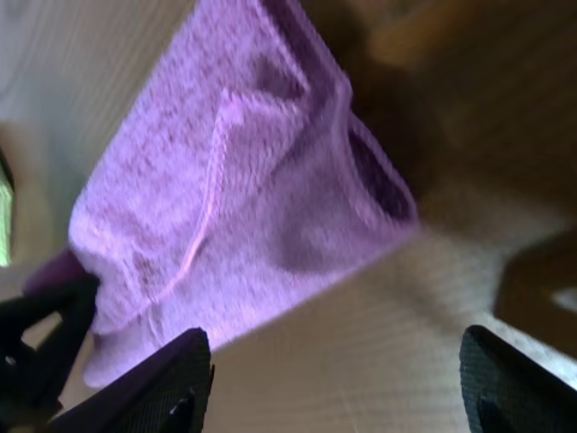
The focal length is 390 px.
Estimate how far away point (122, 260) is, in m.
0.216
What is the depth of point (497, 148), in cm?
9.3
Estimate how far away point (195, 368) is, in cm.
9.0
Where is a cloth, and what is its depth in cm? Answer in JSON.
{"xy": [245, 200], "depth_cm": 14.4}
